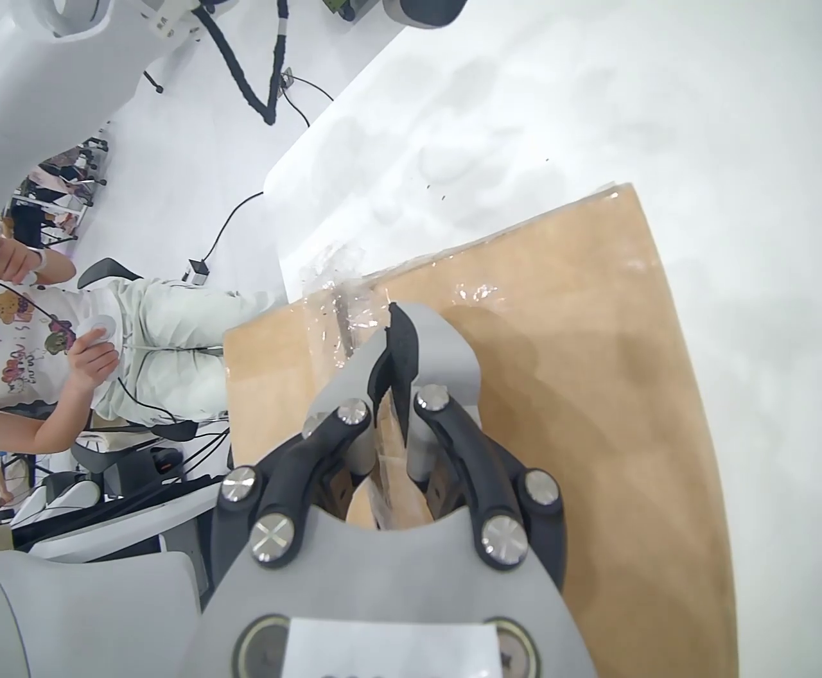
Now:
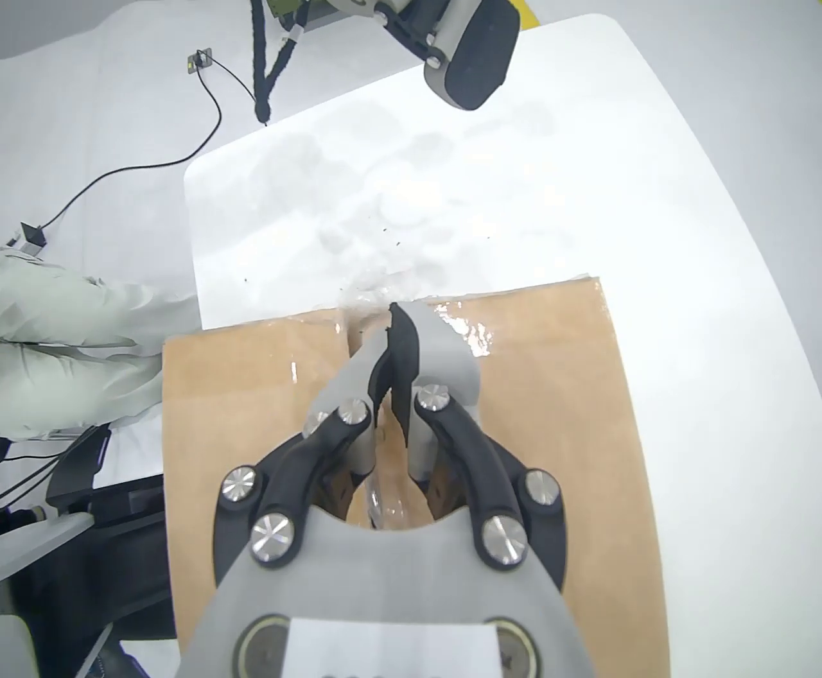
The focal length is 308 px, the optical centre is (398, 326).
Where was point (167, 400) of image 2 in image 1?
[225, 375]
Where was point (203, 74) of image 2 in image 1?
[288, 94]
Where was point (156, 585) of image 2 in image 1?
hidden
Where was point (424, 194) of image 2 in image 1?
[469, 136]
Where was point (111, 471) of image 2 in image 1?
hidden
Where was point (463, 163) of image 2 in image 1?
[509, 84]
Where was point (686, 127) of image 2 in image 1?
out of view
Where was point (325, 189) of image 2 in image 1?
[373, 163]
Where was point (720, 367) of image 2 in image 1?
out of view
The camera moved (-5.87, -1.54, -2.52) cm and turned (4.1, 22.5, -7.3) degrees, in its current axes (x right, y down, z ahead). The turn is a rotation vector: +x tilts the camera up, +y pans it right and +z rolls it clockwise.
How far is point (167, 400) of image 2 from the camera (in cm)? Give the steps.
Same point in image 1: (225, 375)
Lens distortion: small
Corrected for the turn = (225, 375) rotated by (-4.1, -22.5, 7.3) degrees = (-9, 381)
Shift in x = -9 - 167 = -176 px
Pixels from centre = -9 - 398 = -407 px
Depth = (focal length * move right - pixels from centre * move ahead) / shift = (308 * (-5.87) - (-407) * (-2.52)) / (-176) = (-1807.96 - 1025.64) / (-176) = -2833.6 / (-176) = 16.1 cm
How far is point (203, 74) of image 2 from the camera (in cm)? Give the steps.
Same point in image 1: (288, 94)
Lens distortion: too large to triangulate
Estimated depth ~ 120.0 cm
